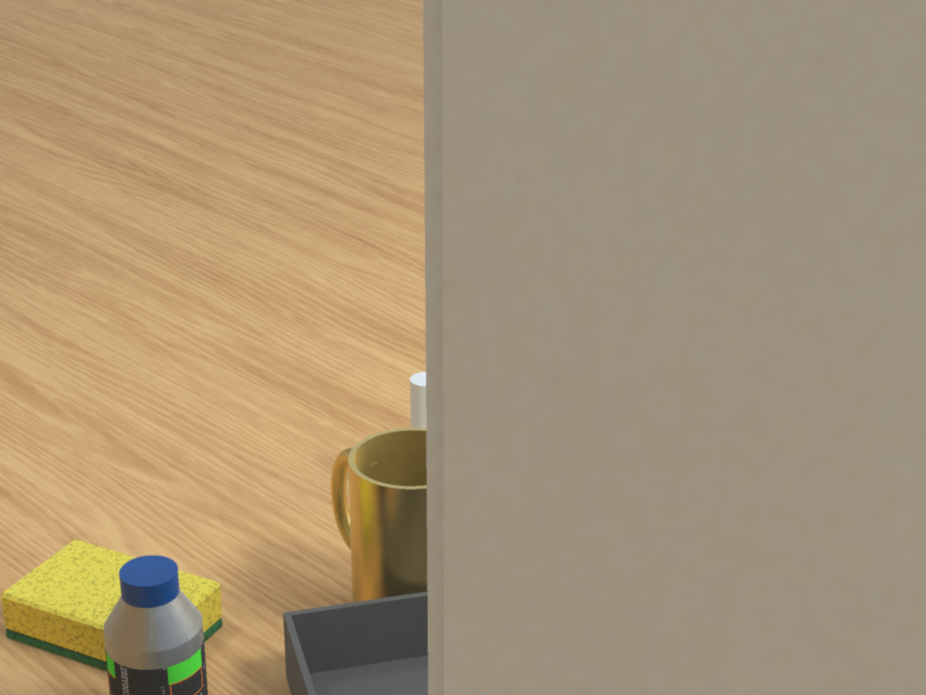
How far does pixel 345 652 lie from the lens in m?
0.994

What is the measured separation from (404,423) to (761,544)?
0.805 metres

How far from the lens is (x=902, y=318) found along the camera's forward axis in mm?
444

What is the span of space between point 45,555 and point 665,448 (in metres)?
0.719

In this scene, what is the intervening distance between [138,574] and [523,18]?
53.0 cm

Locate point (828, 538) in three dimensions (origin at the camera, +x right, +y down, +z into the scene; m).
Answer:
(0.100, 0.052, 0.475)

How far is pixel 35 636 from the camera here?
1.015 metres

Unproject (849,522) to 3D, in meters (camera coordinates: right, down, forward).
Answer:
(0.104, 0.047, 0.472)

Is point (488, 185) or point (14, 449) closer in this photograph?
point (488, 185)

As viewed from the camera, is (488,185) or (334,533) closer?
(488,185)

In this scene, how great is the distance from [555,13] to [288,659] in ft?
2.006

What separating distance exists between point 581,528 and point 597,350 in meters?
0.056

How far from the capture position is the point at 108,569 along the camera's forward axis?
1039mm

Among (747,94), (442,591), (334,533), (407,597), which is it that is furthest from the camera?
(334,533)

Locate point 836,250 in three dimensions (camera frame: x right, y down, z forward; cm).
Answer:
(9.4, -2.5, 44.1)

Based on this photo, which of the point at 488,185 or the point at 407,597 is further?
the point at 407,597

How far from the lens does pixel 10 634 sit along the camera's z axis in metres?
1.026

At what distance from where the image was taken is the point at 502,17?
1.445 ft

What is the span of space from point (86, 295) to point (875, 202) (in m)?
1.137

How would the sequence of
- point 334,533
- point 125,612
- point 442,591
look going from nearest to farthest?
point 442,591 → point 125,612 → point 334,533

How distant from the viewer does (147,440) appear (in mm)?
1253

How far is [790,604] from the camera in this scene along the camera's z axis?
1.598 feet

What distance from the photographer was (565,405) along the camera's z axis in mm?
481
